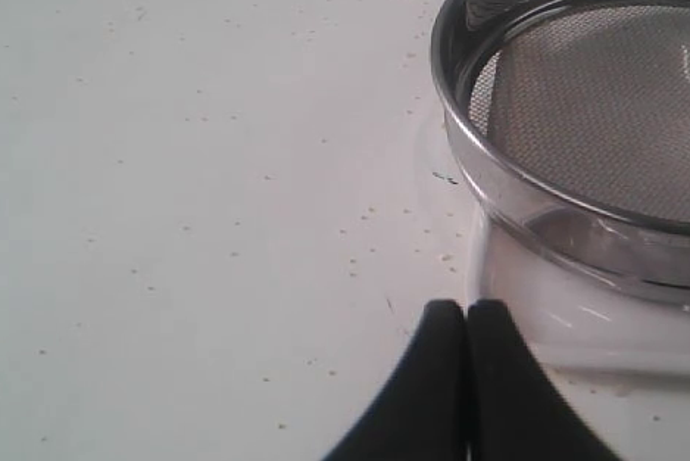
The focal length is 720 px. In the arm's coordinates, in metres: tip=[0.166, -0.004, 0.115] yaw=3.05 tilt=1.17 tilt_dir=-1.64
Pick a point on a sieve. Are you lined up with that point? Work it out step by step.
Sieve: at (478, 148)
Spot straight below the gripper: below the picture
Offset right in the picture ~ 0.003 m
Offset up in the picture ~ 0.128 m
Picture right, in the arm's axes = (cos(yaw), sin(yaw)) = (cos(3.05), sin(3.05)) = (-0.996, 0.091)
Picture up, in the arm's axes = (-sin(yaw), cos(yaw)) = (-0.091, -0.996)
Move = offset right * picture right + offset up * picture up = 0.003 * (-0.996, 0.091) + 0.128 * (-0.091, -0.996) = (-0.015, -0.127) m
Goal = tip + move = (0.166, -0.004) + (-0.015, -0.127) = (0.151, -0.131) m
Distance to move = sqrt((-0.015)**2 + (-0.127)**2) = 0.128 m
Lined up (within 0.02 m)? 0.128 >= 0.02, so no
